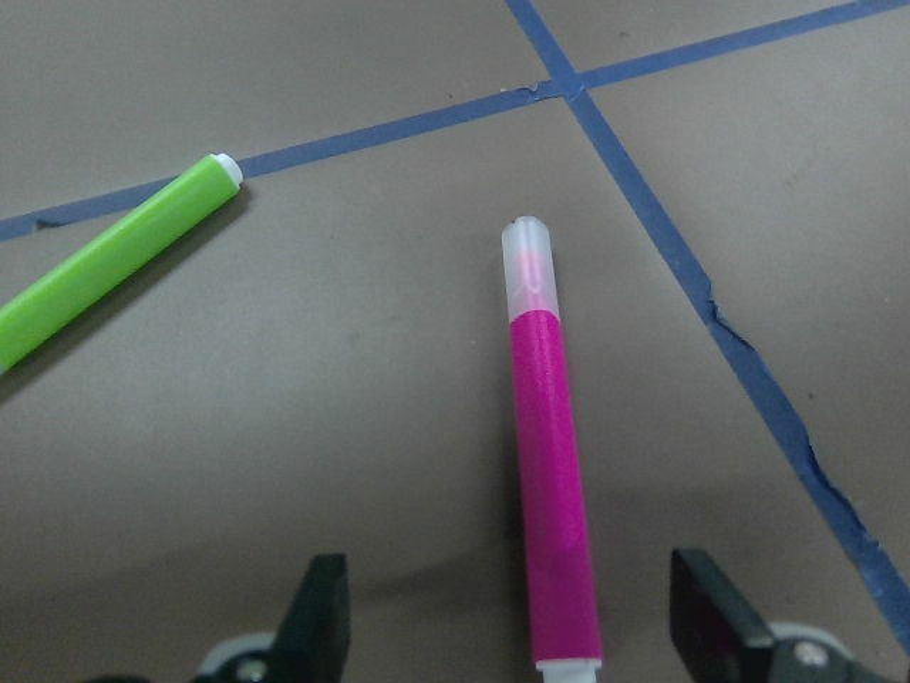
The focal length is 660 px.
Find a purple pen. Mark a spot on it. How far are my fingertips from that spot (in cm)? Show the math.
Where the fingertips would meet: pixel (506, 579), depth ≈ 16.0 cm
Purple pen: pixel (566, 650), depth ≈ 15.3 cm
Ahead = object depth − fingertip depth = 15.3 − 16.0 = -0.7 cm
Right of the fingertips ≈ 1.3 cm
Down from the fingertips ≈ 1.4 cm
Distance = √(ahead² + right² + down²) = √((-0.7)² + 1.3² + 1.4²) = 2.0 cm
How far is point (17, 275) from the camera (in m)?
0.23
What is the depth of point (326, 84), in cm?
26.8
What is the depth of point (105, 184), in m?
0.25
